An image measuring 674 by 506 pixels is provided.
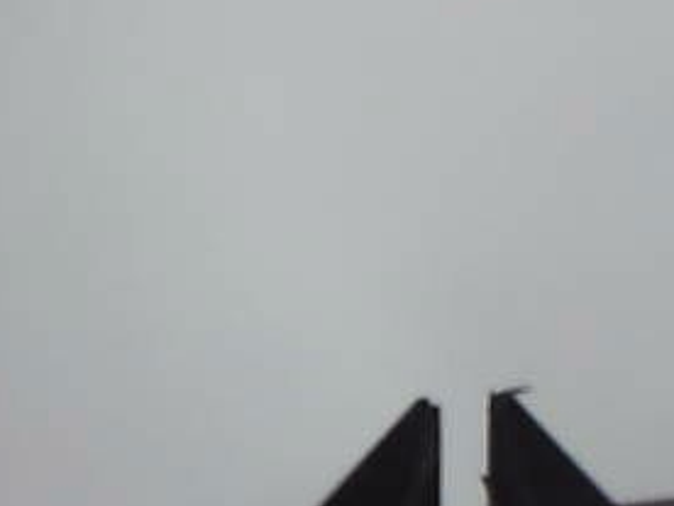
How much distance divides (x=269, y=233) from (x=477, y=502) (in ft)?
0.833

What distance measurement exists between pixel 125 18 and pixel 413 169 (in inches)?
9.02

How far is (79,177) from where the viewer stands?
2.721 ft

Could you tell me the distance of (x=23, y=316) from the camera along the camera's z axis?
0.871 metres

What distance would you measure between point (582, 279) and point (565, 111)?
0.397ft

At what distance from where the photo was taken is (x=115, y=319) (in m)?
0.855

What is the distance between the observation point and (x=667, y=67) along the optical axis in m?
0.709

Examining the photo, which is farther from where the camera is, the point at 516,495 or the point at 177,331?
the point at 177,331

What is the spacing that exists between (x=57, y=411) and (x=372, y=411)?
24.5 cm

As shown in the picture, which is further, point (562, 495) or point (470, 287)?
point (470, 287)

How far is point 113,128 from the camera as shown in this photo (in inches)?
32.00

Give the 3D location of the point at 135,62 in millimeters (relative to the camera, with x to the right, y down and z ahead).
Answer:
(-142, -136, 795)

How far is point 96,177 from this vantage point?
0.826 metres

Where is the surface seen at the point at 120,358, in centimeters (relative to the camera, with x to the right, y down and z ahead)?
(-16.1, 7.8, 86.2)

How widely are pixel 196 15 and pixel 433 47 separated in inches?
6.62

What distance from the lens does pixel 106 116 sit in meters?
0.811

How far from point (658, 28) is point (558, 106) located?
0.085 m

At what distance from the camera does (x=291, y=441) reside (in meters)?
0.852

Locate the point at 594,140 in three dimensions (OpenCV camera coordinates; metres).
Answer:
(0.175, -0.076, 0.734)

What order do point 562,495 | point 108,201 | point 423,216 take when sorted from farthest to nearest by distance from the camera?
point 108,201, point 423,216, point 562,495

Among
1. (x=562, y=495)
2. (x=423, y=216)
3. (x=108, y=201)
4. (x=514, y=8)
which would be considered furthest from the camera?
(x=108, y=201)

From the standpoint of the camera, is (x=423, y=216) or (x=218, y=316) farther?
(x=218, y=316)

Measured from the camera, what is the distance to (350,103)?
30.20 inches
